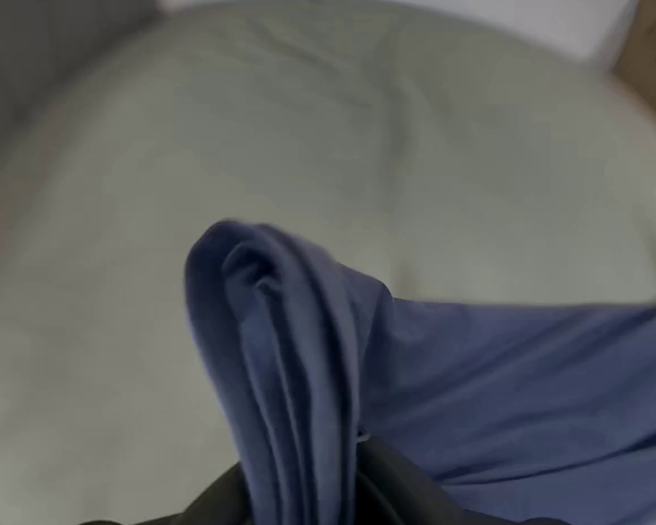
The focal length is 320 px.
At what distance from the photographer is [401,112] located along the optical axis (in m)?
0.299

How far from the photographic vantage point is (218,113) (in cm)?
31.2

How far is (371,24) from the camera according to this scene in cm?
50.1

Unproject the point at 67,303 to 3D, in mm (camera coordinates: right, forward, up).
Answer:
(-205, 195, -29)

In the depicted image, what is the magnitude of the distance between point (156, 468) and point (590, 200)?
1.302 feet

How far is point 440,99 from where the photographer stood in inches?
12.53

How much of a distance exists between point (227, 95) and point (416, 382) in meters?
0.357

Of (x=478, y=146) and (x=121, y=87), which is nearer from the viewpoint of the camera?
(x=478, y=146)

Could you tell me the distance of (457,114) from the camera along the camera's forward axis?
300 millimetres

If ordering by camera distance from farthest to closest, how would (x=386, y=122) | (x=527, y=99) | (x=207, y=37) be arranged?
(x=207, y=37) > (x=527, y=99) > (x=386, y=122)

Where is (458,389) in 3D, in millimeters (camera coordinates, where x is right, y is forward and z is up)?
(75, 162, -71)

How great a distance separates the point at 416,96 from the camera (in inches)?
12.60

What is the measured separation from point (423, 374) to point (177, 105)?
387 millimetres

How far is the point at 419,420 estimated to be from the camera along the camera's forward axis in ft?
0.516

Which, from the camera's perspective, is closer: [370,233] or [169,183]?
[370,233]

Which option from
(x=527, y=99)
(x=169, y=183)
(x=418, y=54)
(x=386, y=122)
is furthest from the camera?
(x=418, y=54)

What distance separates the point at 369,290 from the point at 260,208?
0.103m

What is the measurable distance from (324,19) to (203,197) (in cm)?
52.6

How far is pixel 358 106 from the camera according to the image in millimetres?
304

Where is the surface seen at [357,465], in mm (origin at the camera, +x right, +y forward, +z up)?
(8, 74, -54)

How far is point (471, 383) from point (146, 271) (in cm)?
22.6

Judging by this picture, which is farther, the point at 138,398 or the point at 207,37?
the point at 207,37

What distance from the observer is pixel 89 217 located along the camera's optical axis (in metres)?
0.241
